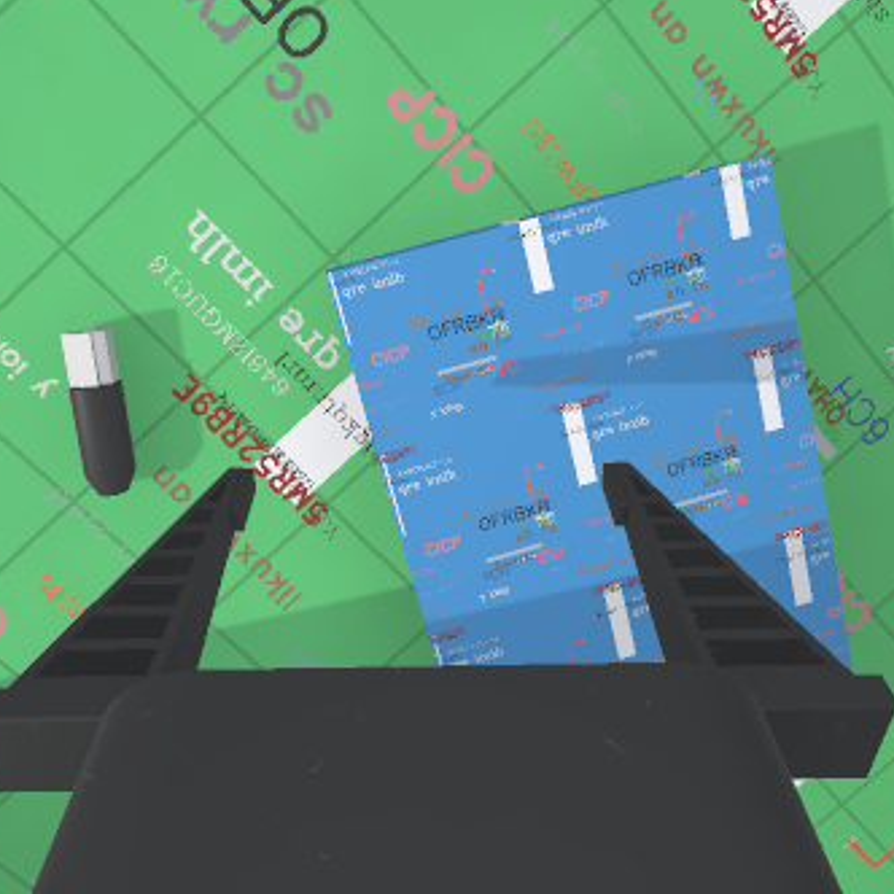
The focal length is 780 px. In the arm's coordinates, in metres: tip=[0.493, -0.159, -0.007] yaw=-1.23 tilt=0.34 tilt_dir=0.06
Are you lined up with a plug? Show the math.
Plug: at (100, 410)
Spot straight below the gripper: (413, 430)
Error right in the image ≈ -0.086 m
Error up in the image ≈ 0.006 m
Image right, in the arm's axes = (cos(yaw), sin(yaw)) = (cos(-1.23), sin(-1.23)) = (0.334, -0.942)
Image up, in the arm's axes = (-sin(yaw), cos(yaw)) = (0.942, 0.334)
Move = error right × image right + error up × image up = -0.086 × (0.334, -0.942) + 0.006 × (0.942, 0.334) = (-0.023, 0.083) m
Target = tip + move = (0.493, -0.159) + (-0.023, 0.083) = (0.470, -0.076) m
Length of the move = √((-0.023)² + 0.083²) = 0.086 m
Lined up (within 0.02 m)? 0.086 ≥ 0.02, so no
